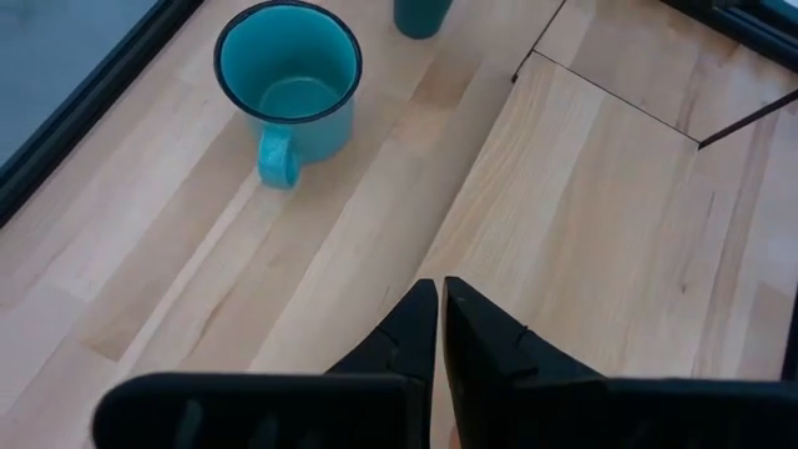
Q: What's the camera depth reading for the teal mug? Give it in mm. Tell me briefly.
A: 373 millimetres.
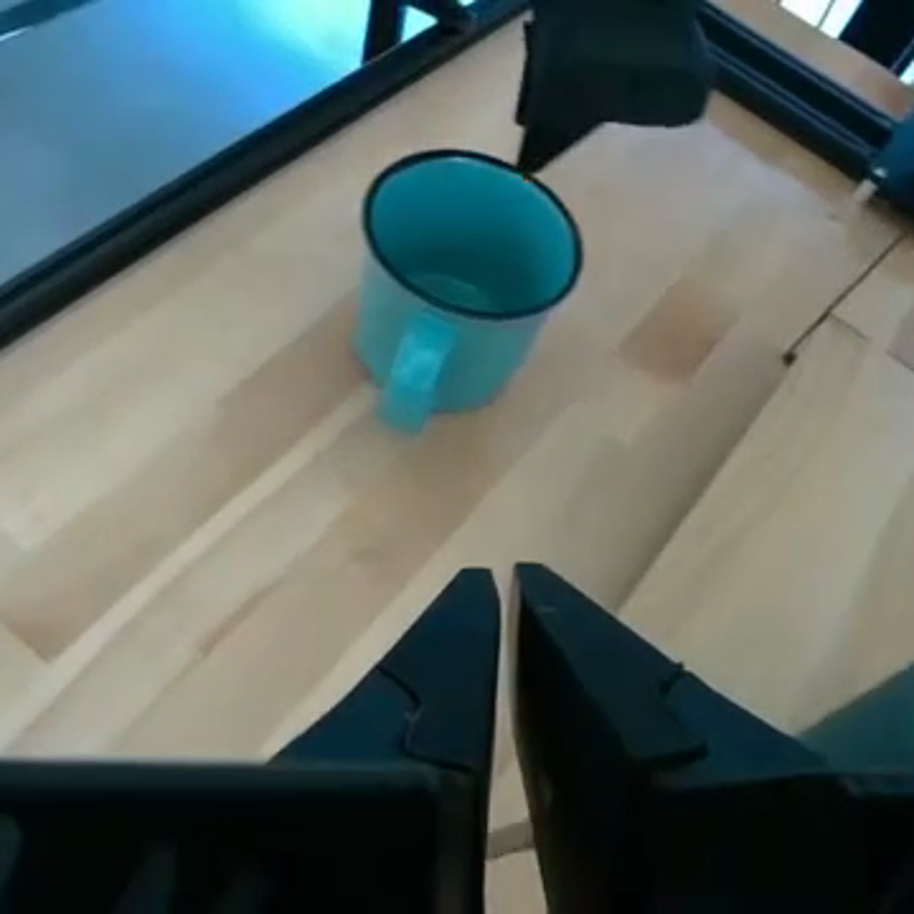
Q: What's the camera depth reading for the teal mug located at column 468, row 227? Give it in mm. Tell me briefly.
A: 469 millimetres.
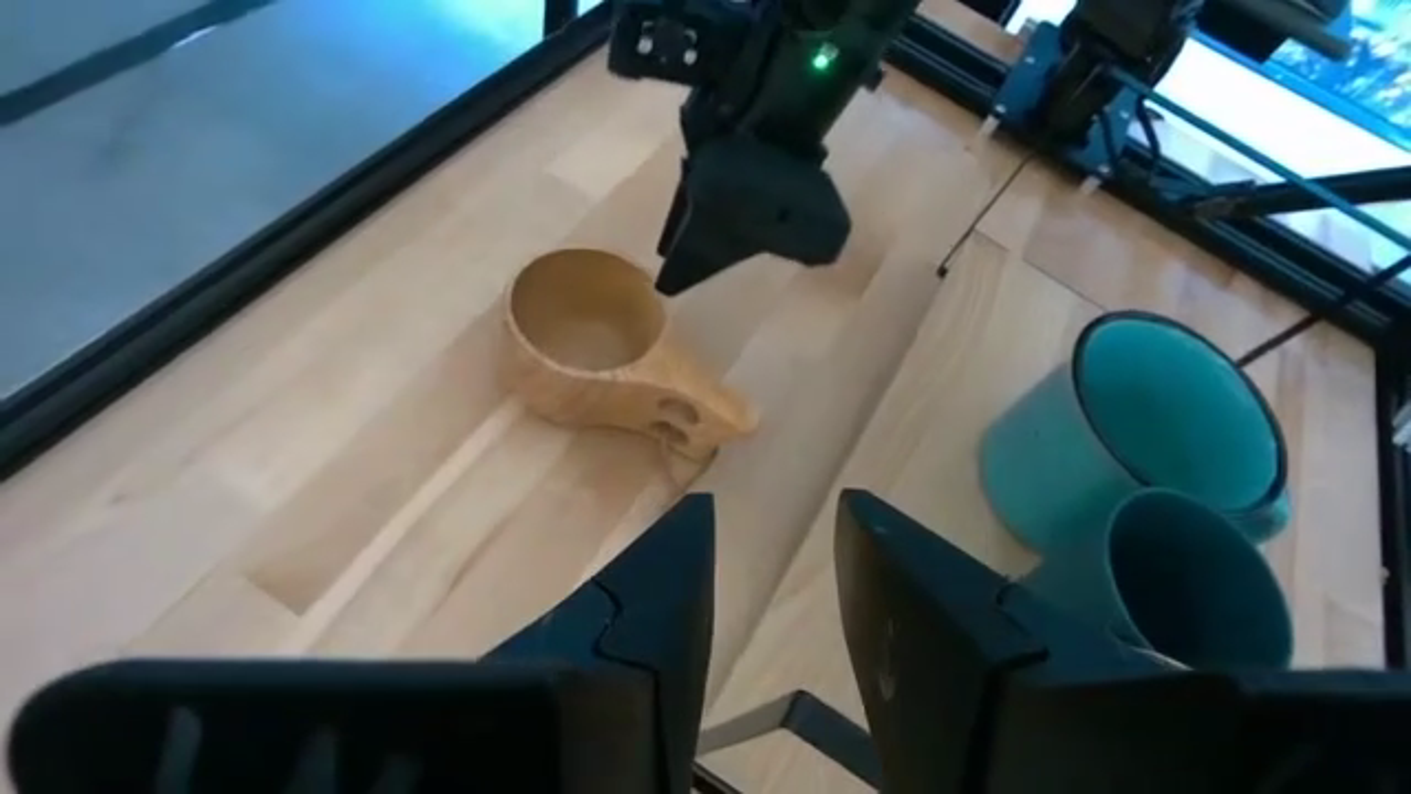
Q: What's the camera depth reading for the tan wooden long-handled cup located at column 565, row 318? Give it in mm. Tell me briefly.
A: 423 millimetres.
